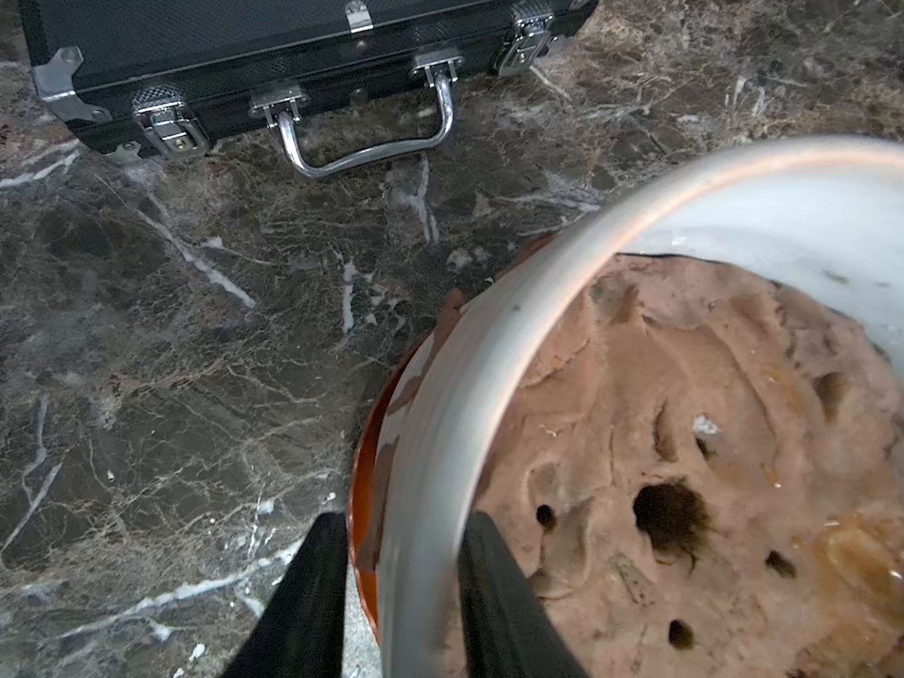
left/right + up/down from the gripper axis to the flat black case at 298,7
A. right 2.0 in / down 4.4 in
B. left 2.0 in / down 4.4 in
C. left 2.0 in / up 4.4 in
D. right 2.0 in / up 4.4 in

C. left 2.0 in / up 4.4 in

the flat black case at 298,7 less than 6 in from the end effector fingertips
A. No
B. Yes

A. No

